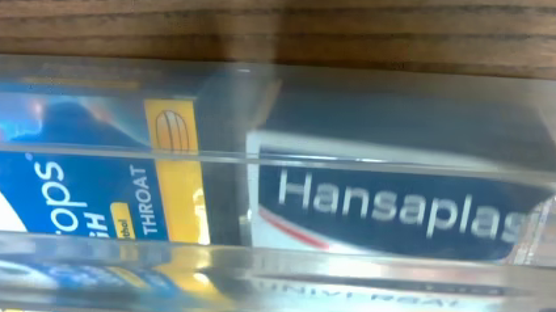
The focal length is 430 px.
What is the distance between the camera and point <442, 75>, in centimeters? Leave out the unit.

12.4

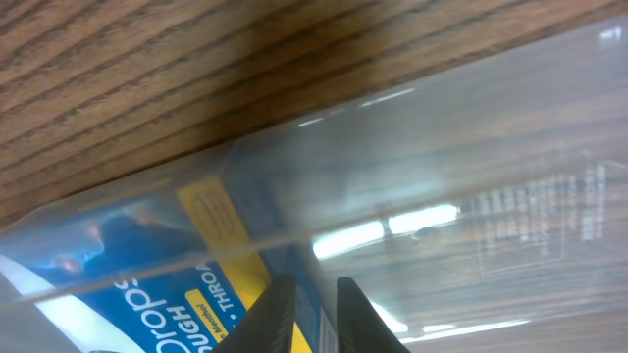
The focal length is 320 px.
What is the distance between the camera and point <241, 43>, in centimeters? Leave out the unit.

9.3

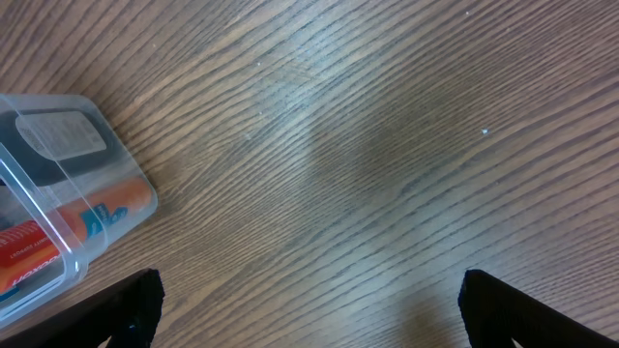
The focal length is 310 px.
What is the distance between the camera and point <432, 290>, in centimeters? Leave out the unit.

25.4

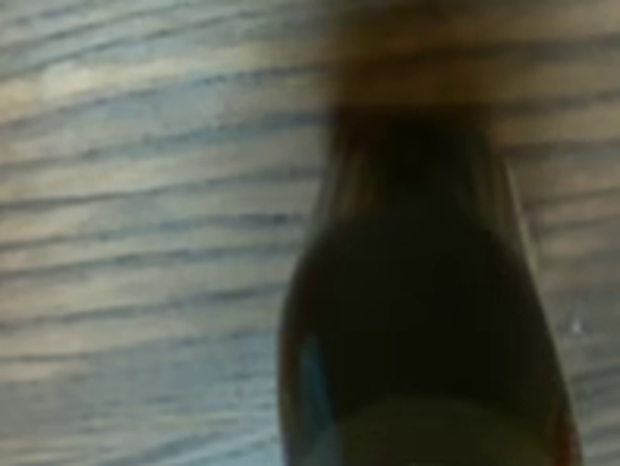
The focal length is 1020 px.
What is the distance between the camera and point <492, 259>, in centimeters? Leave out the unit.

11.7

